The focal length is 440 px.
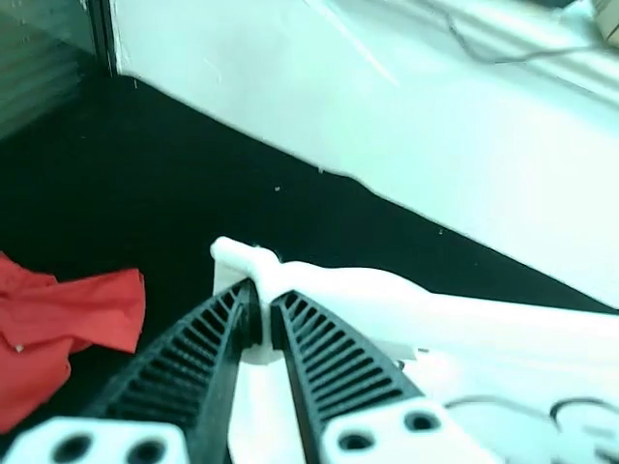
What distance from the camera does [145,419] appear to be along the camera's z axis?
3.09 inches

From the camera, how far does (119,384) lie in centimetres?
8.4

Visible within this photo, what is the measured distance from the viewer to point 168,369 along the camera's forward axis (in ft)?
0.300

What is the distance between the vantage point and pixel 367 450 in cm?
7.0

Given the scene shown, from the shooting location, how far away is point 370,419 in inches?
2.99

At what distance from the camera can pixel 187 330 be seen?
10.5 centimetres

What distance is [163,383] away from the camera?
0.287 ft

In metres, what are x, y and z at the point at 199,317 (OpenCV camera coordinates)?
(-0.027, 0.021, 0.109)

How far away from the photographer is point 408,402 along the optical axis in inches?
3.12

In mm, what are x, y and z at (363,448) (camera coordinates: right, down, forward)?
(9, 36, 73)

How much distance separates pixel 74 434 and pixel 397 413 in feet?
0.175

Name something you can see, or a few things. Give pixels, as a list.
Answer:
- red cloth (68, 313)
